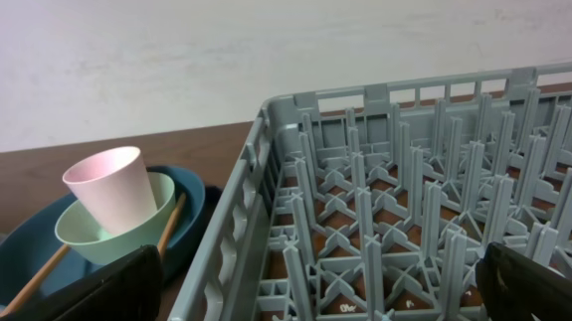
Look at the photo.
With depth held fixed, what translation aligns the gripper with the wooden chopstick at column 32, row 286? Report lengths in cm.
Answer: You'd go 23.3 centimeters to the left and 13.7 centimeters down.
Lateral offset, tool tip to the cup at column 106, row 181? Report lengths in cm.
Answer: It comes to 20.5 centimeters to the left.
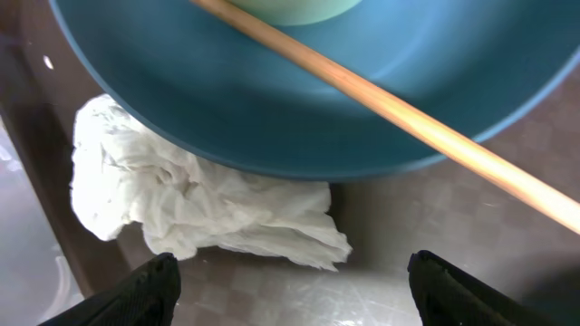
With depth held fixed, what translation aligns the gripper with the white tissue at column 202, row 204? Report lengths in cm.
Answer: You'd go 3.5 centimeters to the left and 0.5 centimeters up.
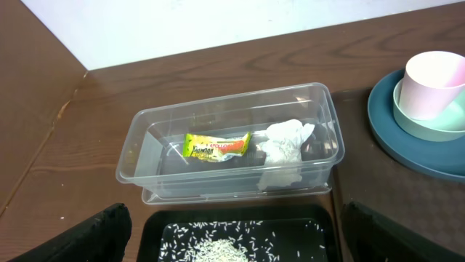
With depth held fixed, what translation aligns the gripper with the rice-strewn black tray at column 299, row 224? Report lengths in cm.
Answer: You'd go 9.5 centimeters to the right and 19.8 centimeters down.
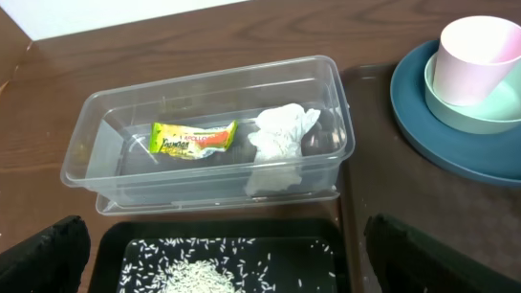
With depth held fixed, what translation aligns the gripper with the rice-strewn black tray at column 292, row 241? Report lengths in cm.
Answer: You'd go 7.5 centimeters to the right and 19.9 centimeters down.
